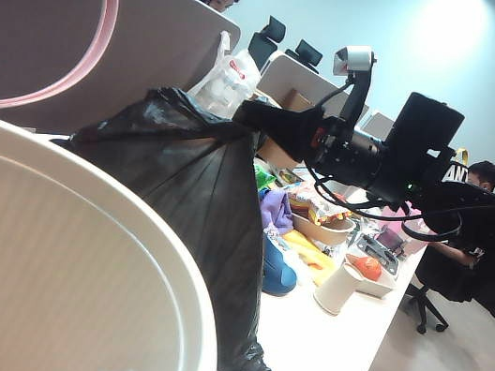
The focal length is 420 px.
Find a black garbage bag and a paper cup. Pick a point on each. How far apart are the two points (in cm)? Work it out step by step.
Black garbage bag: pixel (185, 158), depth ≈ 46.4 cm
Paper cup: pixel (337, 289), depth ≈ 90.5 cm
Gap in the image plane ≈ 30.3 cm
Depth gap = 90.5 - 46.4 = 44.1 cm
Total distance = √(gap in the image plane² + depth gap²) = √(30.3² + 44.1²) = 53.5 cm
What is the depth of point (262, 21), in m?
4.582
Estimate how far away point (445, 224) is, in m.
0.437
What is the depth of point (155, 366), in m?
0.250
